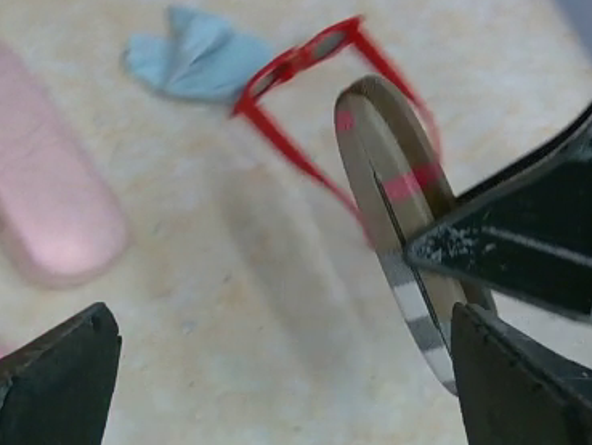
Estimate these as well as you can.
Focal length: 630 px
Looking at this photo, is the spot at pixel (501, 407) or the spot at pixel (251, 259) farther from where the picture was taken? The spot at pixel (251, 259).
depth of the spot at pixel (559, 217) 23.8 cm.
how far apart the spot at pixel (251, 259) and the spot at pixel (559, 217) 21.6 cm.
